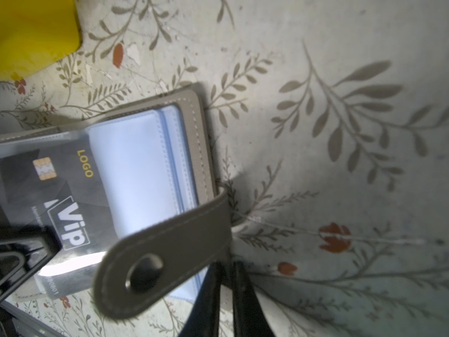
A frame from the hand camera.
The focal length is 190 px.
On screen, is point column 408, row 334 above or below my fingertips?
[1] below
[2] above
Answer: [1]
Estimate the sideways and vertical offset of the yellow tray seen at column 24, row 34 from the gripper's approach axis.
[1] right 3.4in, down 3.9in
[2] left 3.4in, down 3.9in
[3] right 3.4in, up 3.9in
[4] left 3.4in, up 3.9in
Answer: [4]
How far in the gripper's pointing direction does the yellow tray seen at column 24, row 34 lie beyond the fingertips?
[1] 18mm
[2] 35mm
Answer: [2]
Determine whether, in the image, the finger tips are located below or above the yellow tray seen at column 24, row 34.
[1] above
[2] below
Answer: [2]
